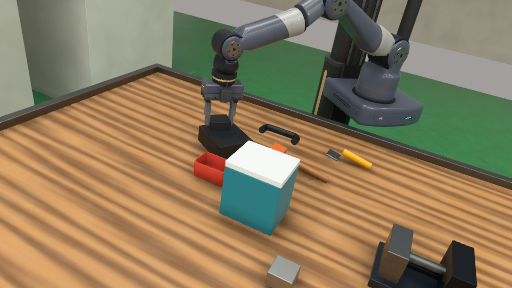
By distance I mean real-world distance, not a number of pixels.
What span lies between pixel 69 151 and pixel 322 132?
2.560 ft

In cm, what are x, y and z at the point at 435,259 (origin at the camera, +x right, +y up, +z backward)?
(39.5, -25.4, -81.2)

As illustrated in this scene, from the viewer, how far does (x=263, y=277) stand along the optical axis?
0.702 m

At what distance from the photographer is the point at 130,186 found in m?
0.875

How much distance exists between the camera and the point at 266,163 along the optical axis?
781 millimetres

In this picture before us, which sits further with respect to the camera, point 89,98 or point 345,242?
point 89,98

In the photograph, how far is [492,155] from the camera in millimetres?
3201

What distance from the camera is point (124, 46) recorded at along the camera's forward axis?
285.0cm

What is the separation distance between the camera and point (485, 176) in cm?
113.2

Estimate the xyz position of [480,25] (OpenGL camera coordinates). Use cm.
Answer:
(390.0, 205.9, -640.5)

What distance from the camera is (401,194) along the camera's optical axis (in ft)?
3.318

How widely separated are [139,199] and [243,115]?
1.813 ft

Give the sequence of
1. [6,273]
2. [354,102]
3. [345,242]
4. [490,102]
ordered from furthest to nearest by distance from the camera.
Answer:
[490,102] → [354,102] → [345,242] → [6,273]

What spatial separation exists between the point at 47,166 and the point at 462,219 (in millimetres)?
1051

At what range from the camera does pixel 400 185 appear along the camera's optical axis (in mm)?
1050

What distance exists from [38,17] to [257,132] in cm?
230.1

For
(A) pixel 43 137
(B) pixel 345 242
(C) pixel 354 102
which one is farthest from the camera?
(C) pixel 354 102

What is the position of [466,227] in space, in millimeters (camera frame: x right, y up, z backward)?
(529, -210, -926)

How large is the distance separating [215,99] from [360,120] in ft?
1.872

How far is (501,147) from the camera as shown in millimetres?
3373

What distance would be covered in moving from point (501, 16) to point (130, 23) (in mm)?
6259

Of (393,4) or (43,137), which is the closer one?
(43,137)
